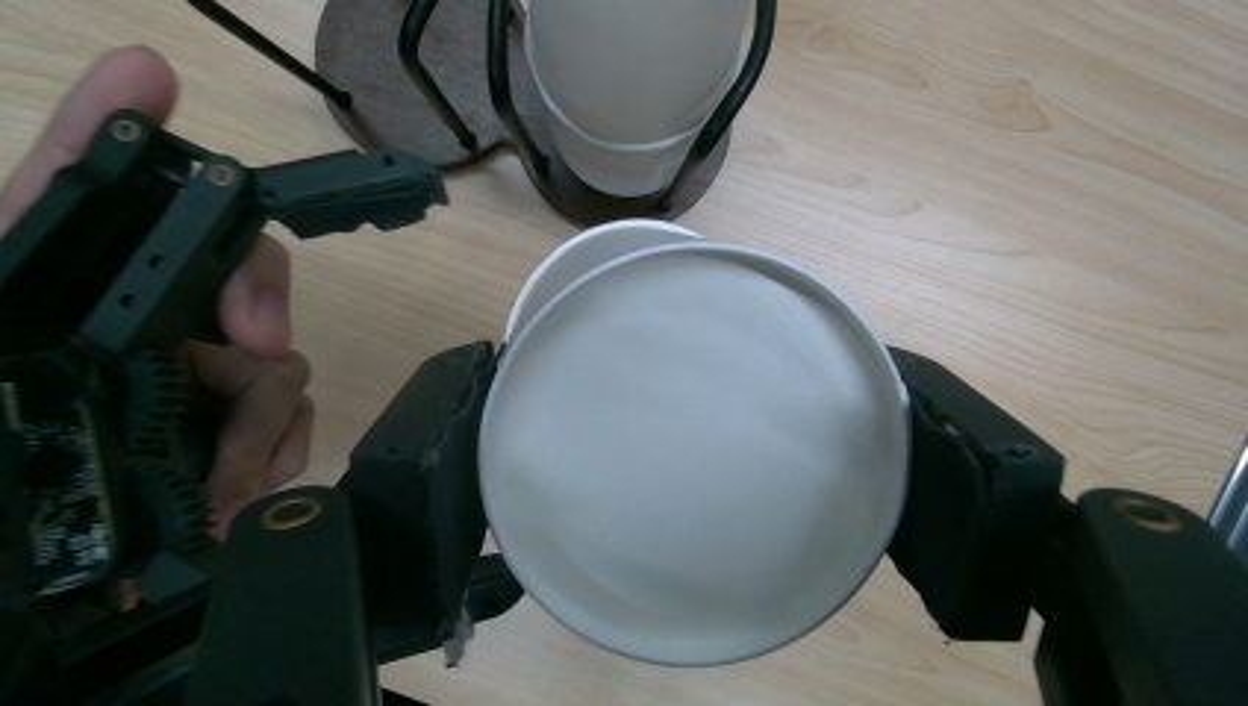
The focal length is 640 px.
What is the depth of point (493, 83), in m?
0.201
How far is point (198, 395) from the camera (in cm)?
18.3
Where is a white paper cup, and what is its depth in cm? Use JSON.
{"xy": [696, 422], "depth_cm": 7.8}
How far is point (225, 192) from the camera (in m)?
0.140
